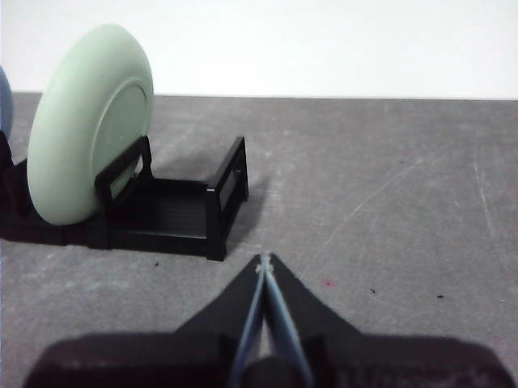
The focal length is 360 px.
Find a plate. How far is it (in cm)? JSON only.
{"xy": [95, 103], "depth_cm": 29.5}
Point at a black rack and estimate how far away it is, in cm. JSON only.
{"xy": [167, 216], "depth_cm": 40.4}
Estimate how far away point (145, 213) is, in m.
0.408
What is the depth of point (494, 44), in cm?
67.4
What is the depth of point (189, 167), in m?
0.515
